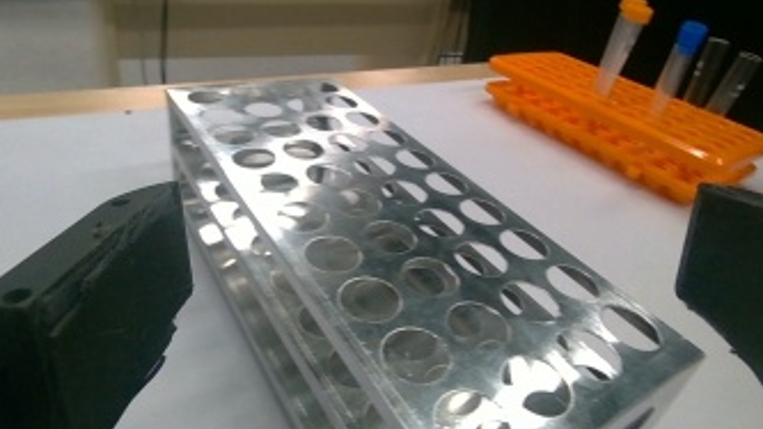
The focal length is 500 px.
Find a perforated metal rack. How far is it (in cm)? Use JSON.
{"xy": [457, 352], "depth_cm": 14.0}
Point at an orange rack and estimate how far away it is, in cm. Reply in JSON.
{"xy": [672, 145], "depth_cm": 38.9}
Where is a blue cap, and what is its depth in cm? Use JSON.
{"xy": [693, 35], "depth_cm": 36.5}
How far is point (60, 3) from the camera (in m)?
3.099
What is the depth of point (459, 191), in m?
0.226
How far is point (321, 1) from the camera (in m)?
1.677
